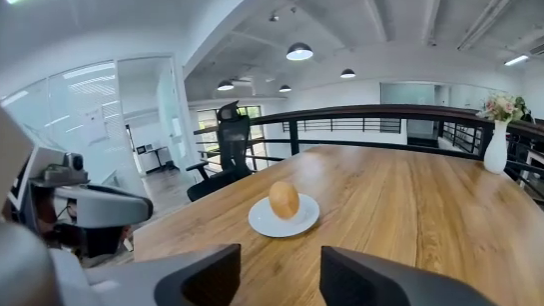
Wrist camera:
The food has a depth from the camera of 28 centimetres.
Edge to edge, the food spans 6 centimetres.
